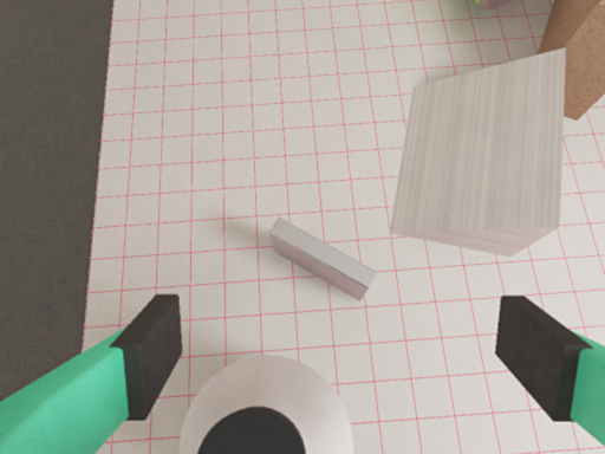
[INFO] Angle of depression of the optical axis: 71 deg
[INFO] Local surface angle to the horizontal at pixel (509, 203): 37 deg
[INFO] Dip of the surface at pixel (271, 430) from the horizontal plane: 0 deg
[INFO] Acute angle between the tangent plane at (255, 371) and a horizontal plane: 58 deg
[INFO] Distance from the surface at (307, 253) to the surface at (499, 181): 12 centimeters
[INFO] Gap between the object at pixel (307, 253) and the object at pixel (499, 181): 4 centimeters
